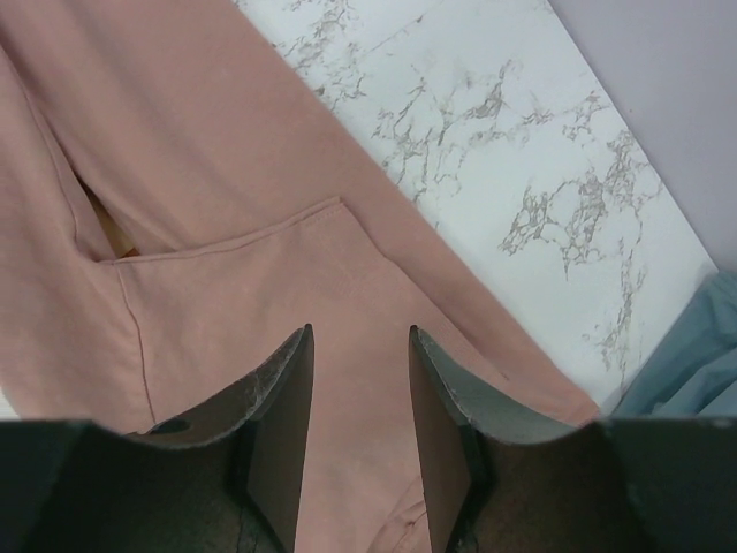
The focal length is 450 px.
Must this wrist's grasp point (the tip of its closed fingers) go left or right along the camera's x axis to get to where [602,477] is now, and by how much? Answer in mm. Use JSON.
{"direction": "right", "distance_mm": 20}

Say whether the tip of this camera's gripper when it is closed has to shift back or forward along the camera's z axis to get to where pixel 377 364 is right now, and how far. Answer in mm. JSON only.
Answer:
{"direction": "forward", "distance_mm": 125}

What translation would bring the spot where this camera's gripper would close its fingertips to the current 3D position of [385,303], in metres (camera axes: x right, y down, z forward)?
(0.013, -0.005, 0.127)

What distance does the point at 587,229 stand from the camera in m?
0.314

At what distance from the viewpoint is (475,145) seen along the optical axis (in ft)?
0.963

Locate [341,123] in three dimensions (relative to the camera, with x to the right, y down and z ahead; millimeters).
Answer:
(-15, -93, 273)

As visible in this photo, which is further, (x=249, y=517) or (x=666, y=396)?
(x=666, y=396)

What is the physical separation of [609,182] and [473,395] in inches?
11.41

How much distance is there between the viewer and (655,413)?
0.284 metres

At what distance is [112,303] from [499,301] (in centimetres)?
23.1

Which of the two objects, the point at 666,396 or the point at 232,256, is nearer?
the point at 232,256

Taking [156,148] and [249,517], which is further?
[156,148]

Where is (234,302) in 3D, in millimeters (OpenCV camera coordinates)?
(-75, 14, 255)

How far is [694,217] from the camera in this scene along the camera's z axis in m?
0.330

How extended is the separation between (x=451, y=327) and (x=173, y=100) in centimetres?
21.1

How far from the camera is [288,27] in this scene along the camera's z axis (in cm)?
26.5

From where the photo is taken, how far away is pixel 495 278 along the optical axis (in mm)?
296

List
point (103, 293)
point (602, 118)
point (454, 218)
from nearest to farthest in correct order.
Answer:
1. point (103, 293)
2. point (454, 218)
3. point (602, 118)

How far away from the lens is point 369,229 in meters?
0.275

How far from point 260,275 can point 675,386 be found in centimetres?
28.2

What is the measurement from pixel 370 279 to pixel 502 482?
0.742 feet

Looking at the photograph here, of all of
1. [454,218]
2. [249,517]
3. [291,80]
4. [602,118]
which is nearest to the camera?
[249,517]

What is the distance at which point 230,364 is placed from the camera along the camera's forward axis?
25.3cm

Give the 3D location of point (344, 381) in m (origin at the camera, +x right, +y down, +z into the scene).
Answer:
(-0.013, 0.062, 0.269)

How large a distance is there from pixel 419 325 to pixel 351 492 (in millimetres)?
108

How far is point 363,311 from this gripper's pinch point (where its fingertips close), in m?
0.124

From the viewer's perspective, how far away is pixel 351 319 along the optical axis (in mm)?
271
